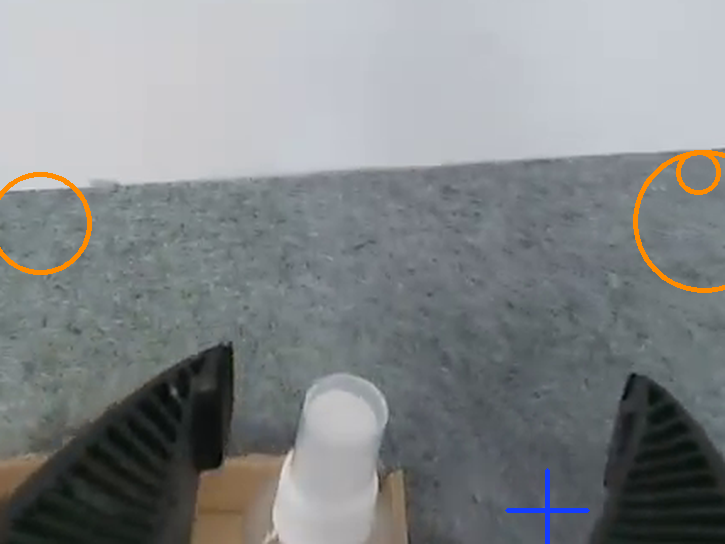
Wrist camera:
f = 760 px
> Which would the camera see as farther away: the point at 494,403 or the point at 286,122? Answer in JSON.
{"result": "point at 286,122"}
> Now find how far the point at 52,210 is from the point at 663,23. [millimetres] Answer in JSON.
{"result_mm": 389}
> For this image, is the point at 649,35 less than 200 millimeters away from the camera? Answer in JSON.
{"result": false}
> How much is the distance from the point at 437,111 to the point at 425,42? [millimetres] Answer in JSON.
{"result_mm": 56}
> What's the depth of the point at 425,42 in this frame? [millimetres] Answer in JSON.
{"result_mm": 462}
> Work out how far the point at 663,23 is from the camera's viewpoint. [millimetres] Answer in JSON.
{"result_mm": 459}
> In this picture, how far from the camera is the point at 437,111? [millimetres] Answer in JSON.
{"result_mm": 506}
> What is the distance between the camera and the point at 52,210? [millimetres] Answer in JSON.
{"result_mm": 466}
